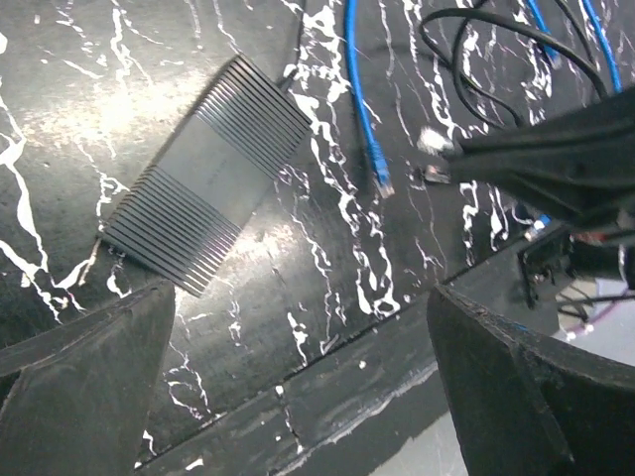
depth of the spot at (597, 39) (centimetres): 52
the spot at (312, 412) depth (from camera) (centimetres): 34
the spot at (248, 425) to the spot at (171, 161) depth separation (centimetres): 6
the spot at (192, 267) depth from viewpoint (centimetres): 26
measured depth of the spot at (61, 293) (centimetres): 24
distance the spot at (48, 192) to the spot at (312, 412) (centimetres): 24
the spot at (48, 192) camera range (centimetres): 24
